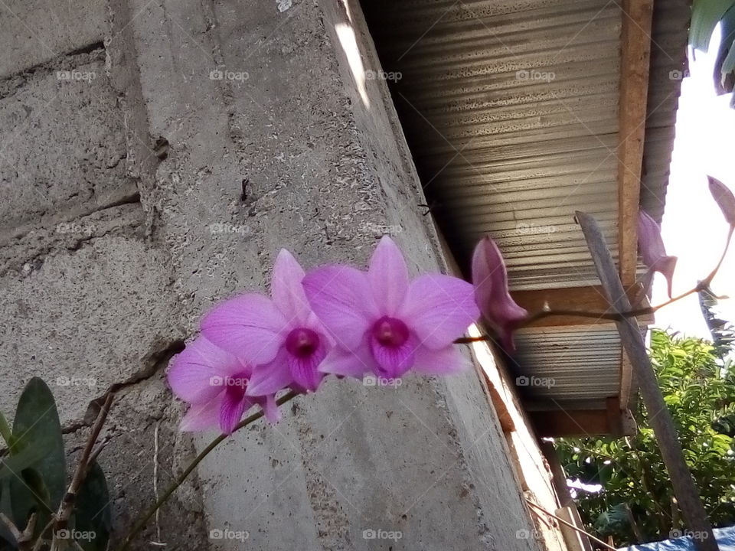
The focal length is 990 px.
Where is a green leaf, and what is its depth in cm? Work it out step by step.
Position in the image: (33, 441)
Edges: (37, 529), (39, 379)
Apparent span = √((39 - 37)² + (529 - 379)²) = 150 px
True span ≈ 7.1 cm
Distance from the camera = focal length × true span / apparent span = 990 × 7.1 / 150 = 46.9 cm
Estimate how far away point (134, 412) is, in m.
0.599
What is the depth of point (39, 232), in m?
0.662
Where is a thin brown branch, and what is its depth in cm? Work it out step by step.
Position in the image: (81, 467)
Edges: (57, 531), (110, 392)
Apparent span = √((110 - 57)² + (531 - 392)²) = 149 px
True span ≈ 6.4 cm
Distance from the camera = focal length × true span / apparent span = 990 × 6.4 / 149 = 42.5 cm
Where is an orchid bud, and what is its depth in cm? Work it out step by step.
Position in the image: (495, 291)
Edges: (480, 241), (511, 351)
Apparent span = √((511 - 480)² + (351 - 241)²) = 114 px
True span ≈ 4.0 cm
Distance from the camera = focal length × true span / apparent span = 990 × 4.0 / 114 = 34.7 cm
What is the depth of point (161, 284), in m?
0.618
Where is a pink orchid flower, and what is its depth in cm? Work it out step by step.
Position in the image: (390, 316)
Edges: (309, 301), (464, 330)
Apparent span = √((464 - 309)² + (330 - 301)²) = 158 px
True span ≈ 5.7 cm
Distance from the camera = focal length × true span / apparent span = 990 × 5.7 / 158 = 35.7 cm
